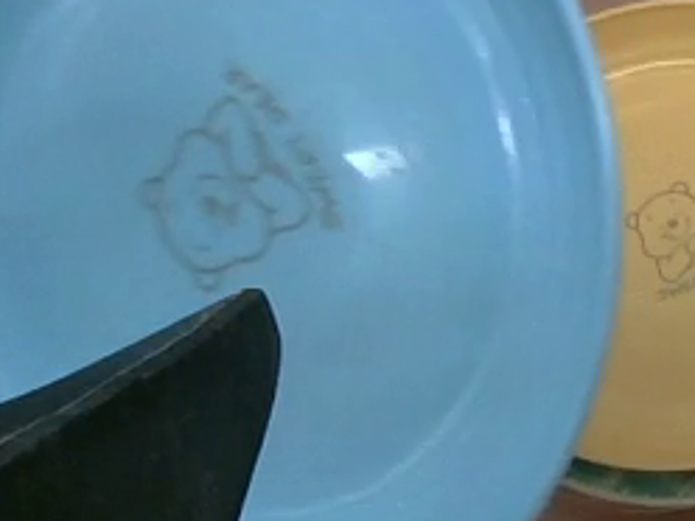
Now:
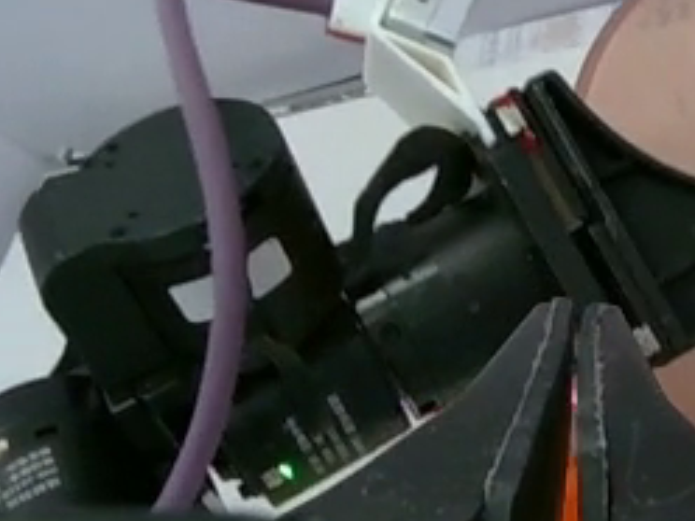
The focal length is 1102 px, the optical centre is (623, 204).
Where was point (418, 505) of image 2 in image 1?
on the gripper
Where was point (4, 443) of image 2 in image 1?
moved
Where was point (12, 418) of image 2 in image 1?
moved
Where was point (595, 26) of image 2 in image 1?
out of view
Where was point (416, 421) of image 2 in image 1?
on the gripper
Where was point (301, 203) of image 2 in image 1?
moved
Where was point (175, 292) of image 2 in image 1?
moved
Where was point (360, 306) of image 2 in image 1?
moved
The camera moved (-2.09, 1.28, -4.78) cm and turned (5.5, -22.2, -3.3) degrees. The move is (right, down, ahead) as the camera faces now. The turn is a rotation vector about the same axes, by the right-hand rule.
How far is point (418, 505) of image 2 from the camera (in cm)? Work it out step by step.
Same point in image 1: it moves with the camera, so can't triangulate
Estimated depth ≈ 8.0 cm
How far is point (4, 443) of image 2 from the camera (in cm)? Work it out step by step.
Same point in image 1: it moved, so can't triangulate
Estimated depth ≈ 30.8 cm
